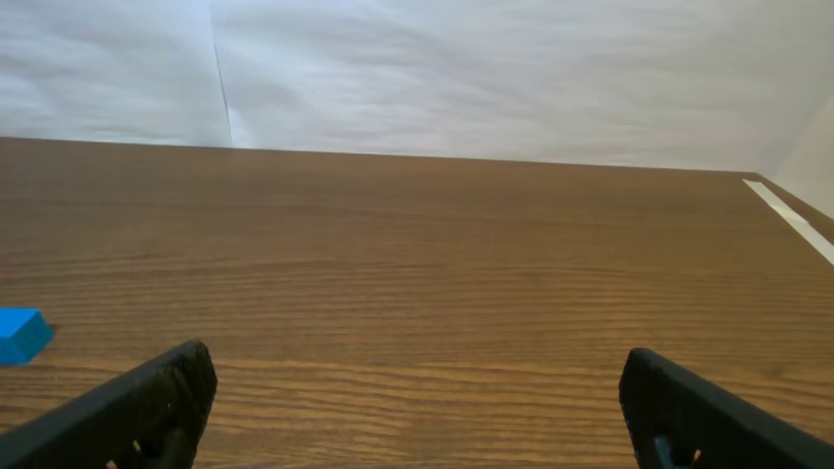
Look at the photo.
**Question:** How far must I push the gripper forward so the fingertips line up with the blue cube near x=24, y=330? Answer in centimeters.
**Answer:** 14

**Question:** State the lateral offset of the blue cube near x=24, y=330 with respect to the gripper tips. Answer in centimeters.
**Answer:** left 26

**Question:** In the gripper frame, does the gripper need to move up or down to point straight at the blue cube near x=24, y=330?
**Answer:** down

